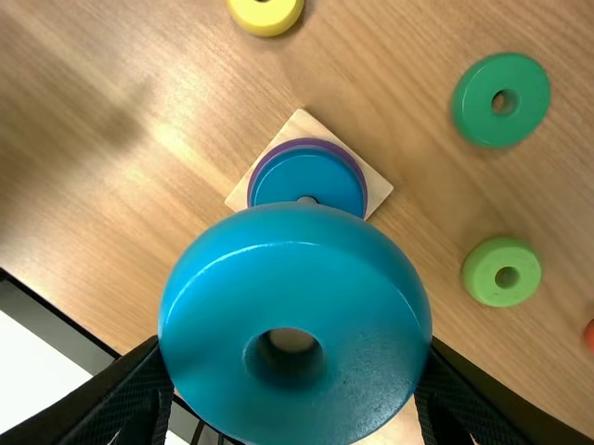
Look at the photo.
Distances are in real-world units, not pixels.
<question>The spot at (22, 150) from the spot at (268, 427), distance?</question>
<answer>It's about 0.285 m.</answer>
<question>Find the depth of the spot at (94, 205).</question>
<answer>I'd estimate 0.277 m.</answer>
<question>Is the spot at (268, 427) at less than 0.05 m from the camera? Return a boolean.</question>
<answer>false</answer>
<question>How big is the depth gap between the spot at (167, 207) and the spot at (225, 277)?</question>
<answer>Approximately 0.201 m.</answer>
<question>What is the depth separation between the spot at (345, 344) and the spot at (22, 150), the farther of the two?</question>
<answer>The gap is 0.187 m.</answer>
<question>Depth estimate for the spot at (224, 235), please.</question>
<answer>I'd estimate 0.077 m.</answer>
